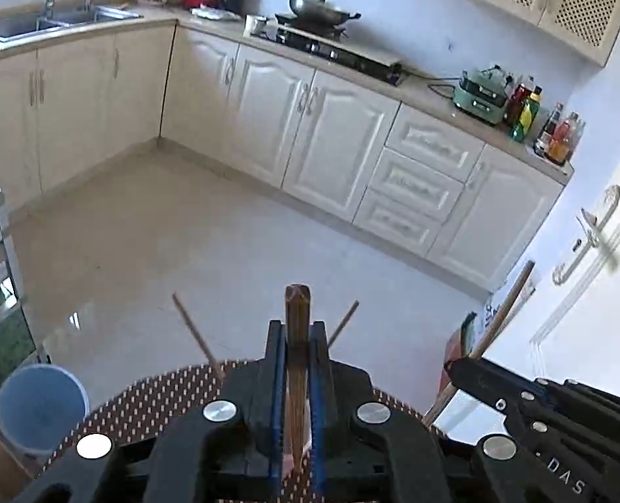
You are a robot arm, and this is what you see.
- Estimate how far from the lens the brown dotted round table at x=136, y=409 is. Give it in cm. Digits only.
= 41.6
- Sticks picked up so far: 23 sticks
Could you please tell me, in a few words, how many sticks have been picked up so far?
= 23 sticks
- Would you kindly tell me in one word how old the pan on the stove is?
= Unknown
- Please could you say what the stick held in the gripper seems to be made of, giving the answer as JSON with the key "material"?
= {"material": "wood"}
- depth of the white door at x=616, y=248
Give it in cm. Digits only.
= 59.1
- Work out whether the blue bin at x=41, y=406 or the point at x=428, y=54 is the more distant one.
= point at x=428, y=54
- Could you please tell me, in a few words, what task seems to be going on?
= Gripping a wooden stick
